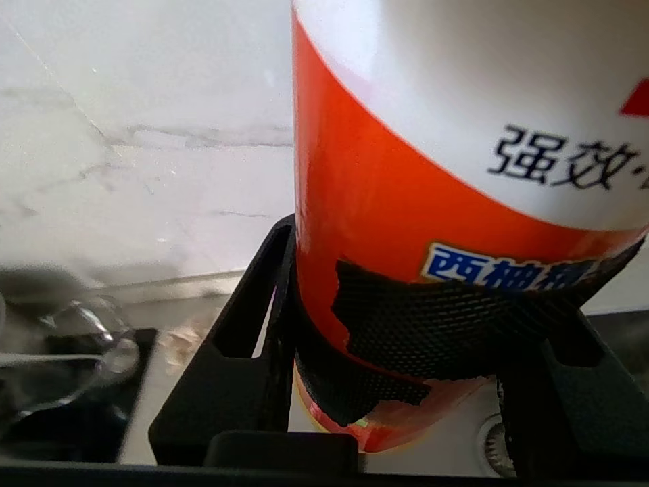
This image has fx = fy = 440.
Operator: Along the viewing direction, how far away is the surface at [57, 64]? No need to be exact. Say it as you would aloud.
Robot: Four hundred forty-five millimetres.
Operator: If you measured from the camera, would the surface at [426, 400] or the surface at [206, 24] be closer?
Robot: The surface at [426, 400].
Operator: how far away is the surface at [359, 186] from the camera in this shot
No need to be exact. Say it as you would aloud.
Robot: Sixty-three millimetres.
Operator: How far off is the surface at [399, 286] from whoever took this picture? No need to be exact. Say it as you would aloud.
Robot: Seventy-one millimetres.
Operator: the depth at the surface at [127, 270]? No need to be exact. Say it as you would aloud.
Robot: Seven hundred thirty millimetres.
Operator: Depth estimate for the surface at [86, 245], please. No need to be exact. Say it as you would aloud.
Robot: Six hundred seventy-eight millimetres.
